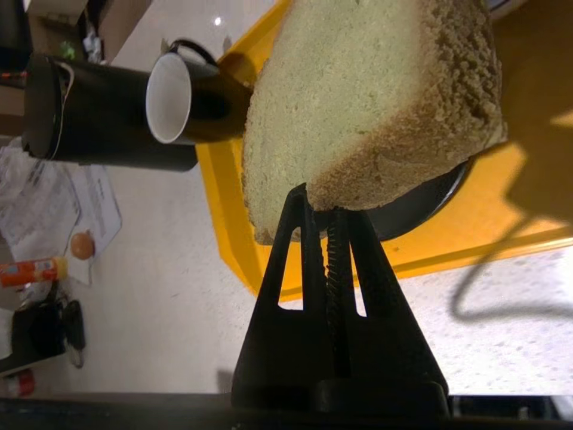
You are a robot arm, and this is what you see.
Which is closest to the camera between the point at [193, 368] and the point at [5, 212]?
point at [193, 368]
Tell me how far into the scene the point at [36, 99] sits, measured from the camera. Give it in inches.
16.6
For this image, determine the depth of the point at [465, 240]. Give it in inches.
11.1
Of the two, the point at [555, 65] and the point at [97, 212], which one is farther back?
point at [97, 212]
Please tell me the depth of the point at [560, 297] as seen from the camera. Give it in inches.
9.7
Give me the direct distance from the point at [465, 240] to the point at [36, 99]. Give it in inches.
17.8
